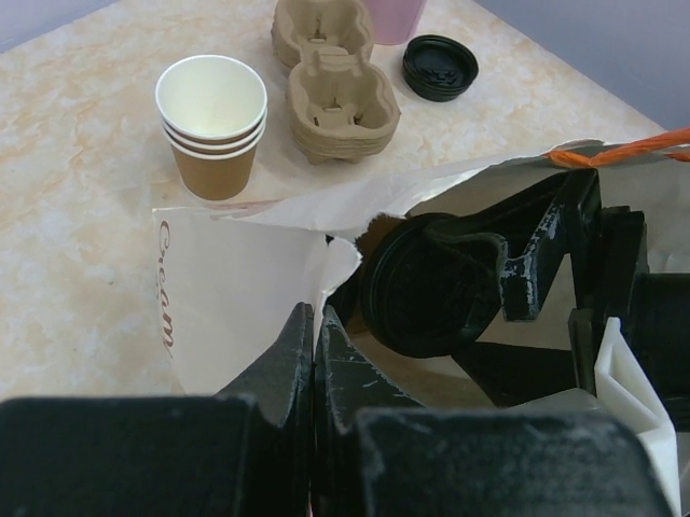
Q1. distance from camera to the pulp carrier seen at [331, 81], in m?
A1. 0.482 metres

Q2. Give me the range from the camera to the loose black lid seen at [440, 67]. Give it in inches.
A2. 23.3 inches

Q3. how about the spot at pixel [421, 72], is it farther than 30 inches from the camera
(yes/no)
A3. no

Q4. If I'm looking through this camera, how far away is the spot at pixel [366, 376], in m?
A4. 0.090 metres

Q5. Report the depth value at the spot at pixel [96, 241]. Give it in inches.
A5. 16.2 inches

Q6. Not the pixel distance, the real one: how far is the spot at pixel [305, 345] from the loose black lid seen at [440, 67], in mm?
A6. 565 millimetres

